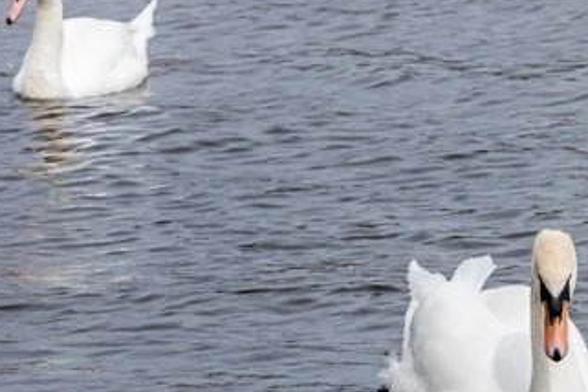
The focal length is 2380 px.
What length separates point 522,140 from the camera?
636 inches

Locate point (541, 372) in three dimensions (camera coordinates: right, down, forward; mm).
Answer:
(1124, 804, 10822)

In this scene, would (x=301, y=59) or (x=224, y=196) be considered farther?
(x=301, y=59)

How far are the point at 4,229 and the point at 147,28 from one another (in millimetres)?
5297

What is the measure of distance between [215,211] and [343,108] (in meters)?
2.66

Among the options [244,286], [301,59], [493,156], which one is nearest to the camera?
[244,286]

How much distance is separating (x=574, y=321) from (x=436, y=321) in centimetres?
132

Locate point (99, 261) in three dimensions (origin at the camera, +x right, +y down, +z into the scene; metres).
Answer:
(-1.14, 0.38, 14.07)

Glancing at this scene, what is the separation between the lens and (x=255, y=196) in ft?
50.0

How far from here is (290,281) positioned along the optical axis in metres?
13.4

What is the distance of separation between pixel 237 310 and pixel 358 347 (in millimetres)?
909

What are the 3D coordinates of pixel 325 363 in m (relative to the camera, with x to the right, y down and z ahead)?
(0.16, 0.84, 11.99)

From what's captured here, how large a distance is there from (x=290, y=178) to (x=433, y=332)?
442cm

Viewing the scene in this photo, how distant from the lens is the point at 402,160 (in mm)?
15840

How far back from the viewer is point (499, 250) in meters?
13.8

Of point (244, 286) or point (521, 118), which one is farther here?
point (521, 118)

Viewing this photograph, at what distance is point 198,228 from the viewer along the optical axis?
48.0ft

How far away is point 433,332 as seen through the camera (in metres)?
11.3

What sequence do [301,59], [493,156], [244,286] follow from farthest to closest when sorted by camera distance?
1. [301,59]
2. [493,156]
3. [244,286]

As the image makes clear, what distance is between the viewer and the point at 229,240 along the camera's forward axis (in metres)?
14.3

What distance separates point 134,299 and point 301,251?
1.22 metres

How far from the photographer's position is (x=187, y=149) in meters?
16.7

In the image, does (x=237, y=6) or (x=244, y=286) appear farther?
(x=237, y=6)
